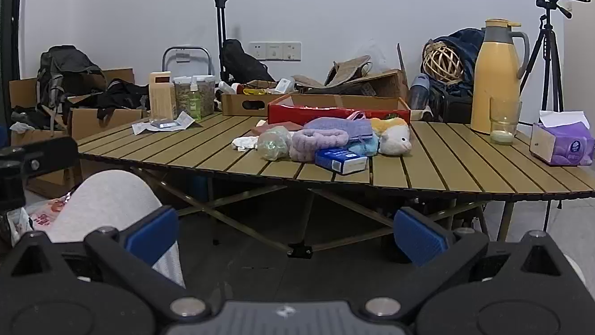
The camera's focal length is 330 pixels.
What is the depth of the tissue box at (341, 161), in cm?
55.6
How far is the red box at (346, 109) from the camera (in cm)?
73.7
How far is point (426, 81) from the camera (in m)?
1.082
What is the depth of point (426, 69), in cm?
130.4
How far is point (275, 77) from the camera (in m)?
1.576
